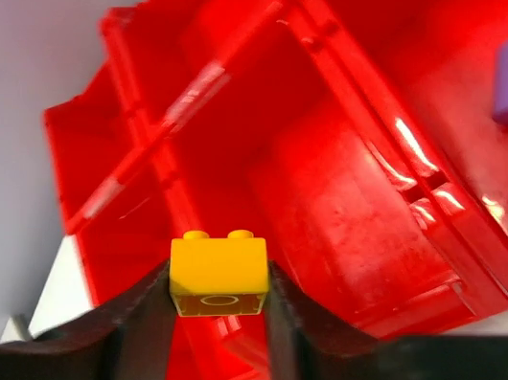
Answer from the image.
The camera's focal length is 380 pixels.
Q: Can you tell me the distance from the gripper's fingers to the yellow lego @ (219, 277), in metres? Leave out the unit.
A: 0.022
